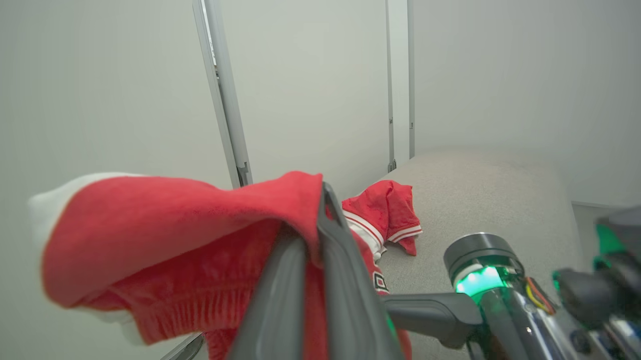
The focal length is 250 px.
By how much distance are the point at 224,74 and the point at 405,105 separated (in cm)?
101.8

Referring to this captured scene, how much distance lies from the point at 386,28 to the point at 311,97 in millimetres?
754

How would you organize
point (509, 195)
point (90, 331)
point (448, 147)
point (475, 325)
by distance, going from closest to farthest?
point (475, 325), point (90, 331), point (509, 195), point (448, 147)

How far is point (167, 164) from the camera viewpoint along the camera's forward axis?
0.591 metres

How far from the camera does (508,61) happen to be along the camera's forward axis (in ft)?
3.292

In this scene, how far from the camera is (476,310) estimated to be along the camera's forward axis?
0.113 m

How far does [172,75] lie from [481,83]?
47.70 inches

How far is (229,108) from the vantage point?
0.706 meters

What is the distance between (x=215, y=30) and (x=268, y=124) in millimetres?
298

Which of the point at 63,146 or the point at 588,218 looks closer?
the point at 63,146

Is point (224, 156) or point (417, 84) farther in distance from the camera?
point (417, 84)

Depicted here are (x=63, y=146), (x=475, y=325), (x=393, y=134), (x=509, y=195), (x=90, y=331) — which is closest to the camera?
(x=475, y=325)

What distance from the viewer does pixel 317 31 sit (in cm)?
93.2

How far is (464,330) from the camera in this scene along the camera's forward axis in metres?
0.111

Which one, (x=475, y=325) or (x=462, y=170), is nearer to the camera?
(x=475, y=325)

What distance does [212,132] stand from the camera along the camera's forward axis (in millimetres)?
674

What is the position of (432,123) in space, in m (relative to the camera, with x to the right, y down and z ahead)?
(0.594, -0.261, 1.298)

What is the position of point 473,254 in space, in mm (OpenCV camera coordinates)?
(92, 49, 145)

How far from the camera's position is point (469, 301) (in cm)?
11.5

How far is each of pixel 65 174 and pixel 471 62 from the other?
1.428m

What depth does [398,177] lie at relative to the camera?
0.851 meters

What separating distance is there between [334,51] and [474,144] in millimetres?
814

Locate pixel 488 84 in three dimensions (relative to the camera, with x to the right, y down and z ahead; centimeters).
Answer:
(74.9, -39.5, 107.7)
